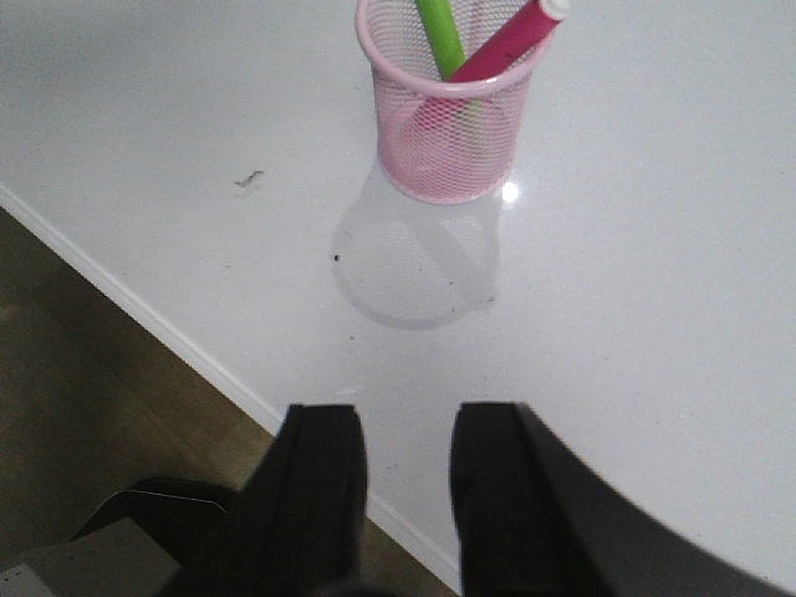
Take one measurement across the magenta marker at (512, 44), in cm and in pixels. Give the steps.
Real span ~ 1.4 cm
Edge pixels: (499, 30), (521, 54)
Span in the image = sqrt((521 - 499)**2 + (54 - 30)**2) = 33 px
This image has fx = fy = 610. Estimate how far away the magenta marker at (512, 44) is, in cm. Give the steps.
Depth = focal length * real span / span in the image = 610 * 1.4 / 33 = 25.9 cm
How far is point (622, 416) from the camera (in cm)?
30.4
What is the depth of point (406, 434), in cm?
30.4
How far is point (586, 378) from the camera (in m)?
0.312
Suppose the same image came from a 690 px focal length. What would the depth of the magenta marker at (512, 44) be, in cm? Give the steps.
Depth = focal length * real span / span in the image = 690 * 1.4 / 33 = 29.3 cm
